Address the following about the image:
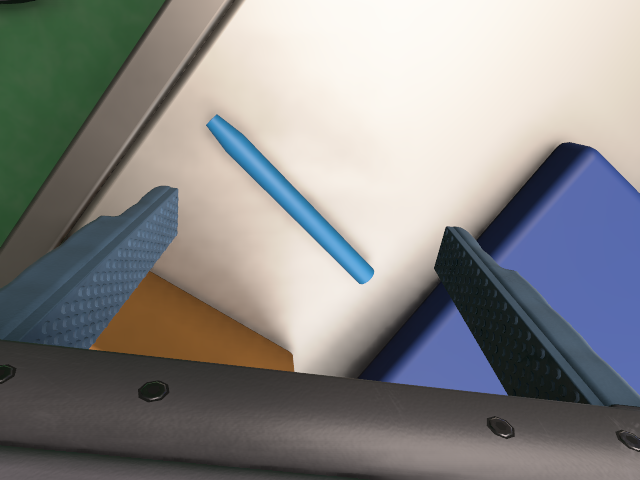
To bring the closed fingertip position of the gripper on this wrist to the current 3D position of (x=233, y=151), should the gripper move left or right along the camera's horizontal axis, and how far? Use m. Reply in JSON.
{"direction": "left", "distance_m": 0.051}

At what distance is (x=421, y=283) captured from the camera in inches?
13.74

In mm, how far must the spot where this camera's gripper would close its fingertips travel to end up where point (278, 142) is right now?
105

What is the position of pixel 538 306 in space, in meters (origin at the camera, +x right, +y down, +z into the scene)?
(0.073, 0.022, 0.142)

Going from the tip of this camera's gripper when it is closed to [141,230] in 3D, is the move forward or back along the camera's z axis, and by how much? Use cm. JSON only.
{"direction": "back", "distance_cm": 5.4}

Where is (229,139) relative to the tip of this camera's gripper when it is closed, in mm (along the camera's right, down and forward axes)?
(-53, -59, 61)

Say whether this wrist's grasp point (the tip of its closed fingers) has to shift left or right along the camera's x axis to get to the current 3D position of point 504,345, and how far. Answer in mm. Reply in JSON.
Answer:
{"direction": "right", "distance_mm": 65}

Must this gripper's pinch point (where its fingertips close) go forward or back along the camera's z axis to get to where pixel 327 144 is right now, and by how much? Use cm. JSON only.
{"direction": "forward", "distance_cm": 8.6}

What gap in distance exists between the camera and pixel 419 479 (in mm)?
63

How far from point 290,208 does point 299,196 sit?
1.0 cm

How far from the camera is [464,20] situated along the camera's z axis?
27.3cm

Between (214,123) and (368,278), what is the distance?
0.155 m

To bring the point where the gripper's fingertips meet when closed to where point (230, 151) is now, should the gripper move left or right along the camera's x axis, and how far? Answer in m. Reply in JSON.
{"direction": "left", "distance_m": 0.054}

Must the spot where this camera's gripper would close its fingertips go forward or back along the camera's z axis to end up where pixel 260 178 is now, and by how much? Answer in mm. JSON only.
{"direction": "forward", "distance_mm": 74}

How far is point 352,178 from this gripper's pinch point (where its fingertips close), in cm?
10.9

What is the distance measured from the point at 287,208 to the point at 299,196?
12mm

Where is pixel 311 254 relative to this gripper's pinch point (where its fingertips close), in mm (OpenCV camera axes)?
(-3, 16, 118)

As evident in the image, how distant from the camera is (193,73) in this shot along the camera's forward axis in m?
0.266

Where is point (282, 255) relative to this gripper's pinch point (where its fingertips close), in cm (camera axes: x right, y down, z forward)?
(-2.5, 1.7, 11.5)

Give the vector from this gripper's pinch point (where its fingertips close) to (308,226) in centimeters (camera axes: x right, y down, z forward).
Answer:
(-0.4, -0.5, 9.2)
